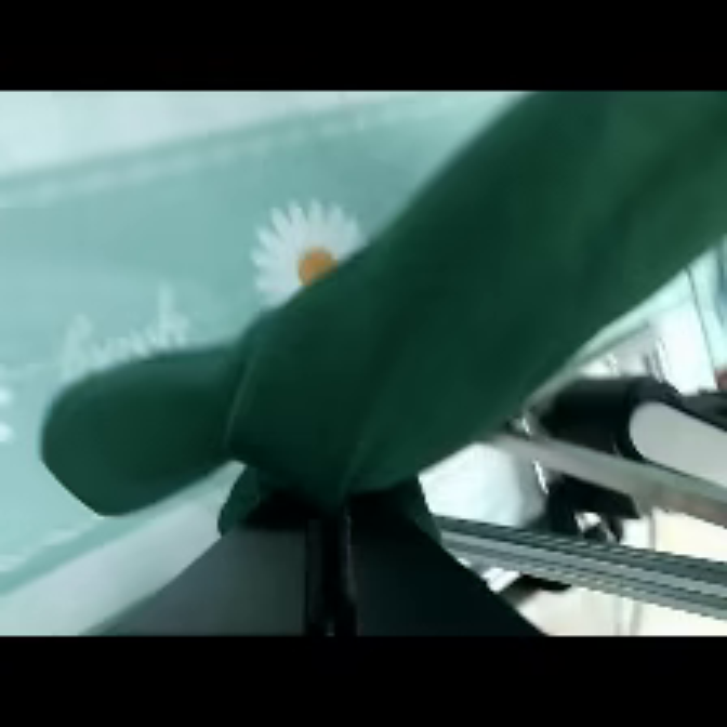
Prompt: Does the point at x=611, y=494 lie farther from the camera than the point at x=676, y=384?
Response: No.

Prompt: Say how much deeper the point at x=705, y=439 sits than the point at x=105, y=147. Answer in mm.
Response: Approx. 97 mm.

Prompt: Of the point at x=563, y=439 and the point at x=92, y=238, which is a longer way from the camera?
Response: The point at x=563, y=439.

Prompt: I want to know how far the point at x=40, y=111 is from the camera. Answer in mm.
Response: Approx. 541 mm.

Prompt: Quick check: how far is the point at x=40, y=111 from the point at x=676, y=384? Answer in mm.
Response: Approx. 710 mm.

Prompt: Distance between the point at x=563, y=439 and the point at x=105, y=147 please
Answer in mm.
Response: Approx. 480 mm.

